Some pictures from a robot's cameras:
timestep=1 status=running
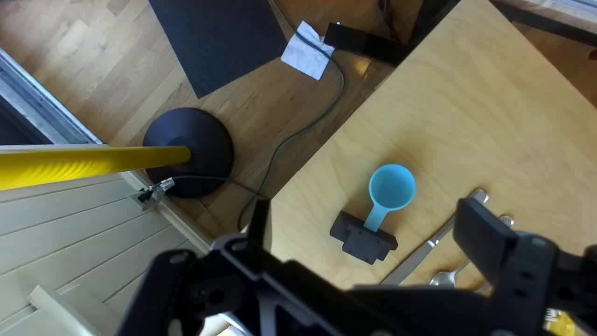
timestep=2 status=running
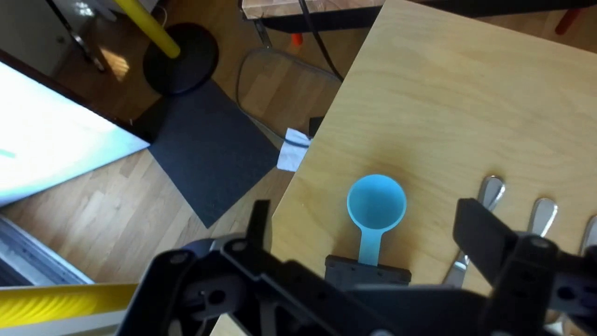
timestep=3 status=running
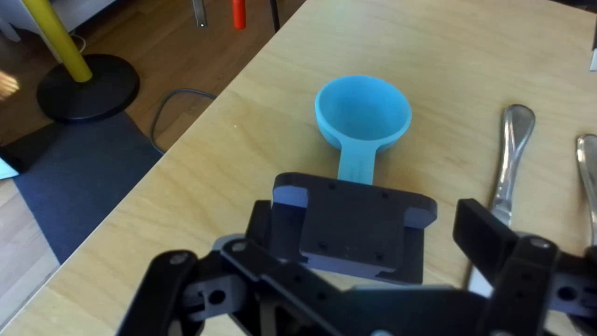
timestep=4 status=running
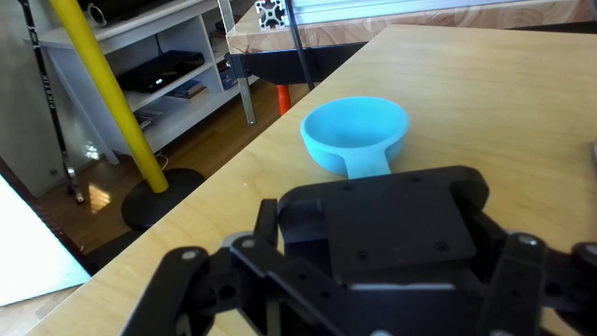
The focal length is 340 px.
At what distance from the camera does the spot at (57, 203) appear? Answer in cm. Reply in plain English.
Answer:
It's roughly 149.1 cm from the lens.
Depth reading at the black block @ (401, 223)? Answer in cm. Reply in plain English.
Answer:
Looks like 13.1 cm.
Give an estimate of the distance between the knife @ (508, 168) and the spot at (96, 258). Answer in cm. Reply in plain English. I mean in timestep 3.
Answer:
They're about 29.7 cm apart.
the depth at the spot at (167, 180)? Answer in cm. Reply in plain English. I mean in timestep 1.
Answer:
132.2 cm, roughly.
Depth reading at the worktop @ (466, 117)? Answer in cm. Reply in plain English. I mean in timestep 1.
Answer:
Looks like 53.7 cm.
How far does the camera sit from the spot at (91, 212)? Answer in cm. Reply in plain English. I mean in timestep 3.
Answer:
Looks like 102.9 cm.
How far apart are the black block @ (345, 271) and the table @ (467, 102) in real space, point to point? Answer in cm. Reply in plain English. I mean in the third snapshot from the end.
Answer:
I'd say 27.9 cm.
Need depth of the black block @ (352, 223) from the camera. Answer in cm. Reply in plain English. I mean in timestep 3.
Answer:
18.3 cm or so.
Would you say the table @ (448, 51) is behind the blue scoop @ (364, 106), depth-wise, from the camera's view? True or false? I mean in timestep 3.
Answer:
true
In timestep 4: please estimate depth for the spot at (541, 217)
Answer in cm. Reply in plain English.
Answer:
Roughly 18.7 cm from the viewpoint.
